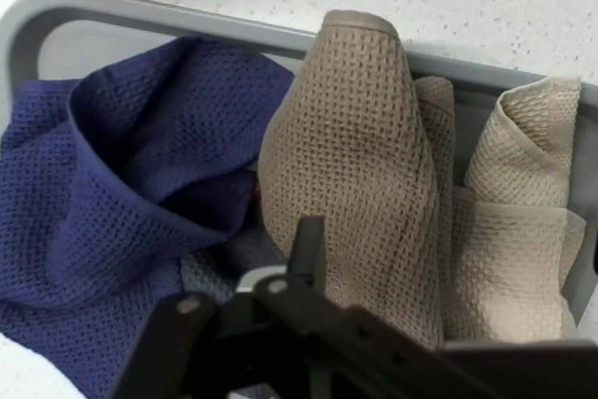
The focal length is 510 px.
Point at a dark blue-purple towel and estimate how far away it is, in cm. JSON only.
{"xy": [120, 186], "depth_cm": 26.1}
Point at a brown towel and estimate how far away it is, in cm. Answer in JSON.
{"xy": [347, 165], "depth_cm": 25.7}
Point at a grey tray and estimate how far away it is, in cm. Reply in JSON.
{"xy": [70, 28], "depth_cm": 31.0}
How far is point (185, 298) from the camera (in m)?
0.107
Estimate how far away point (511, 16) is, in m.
0.306
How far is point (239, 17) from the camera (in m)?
0.308
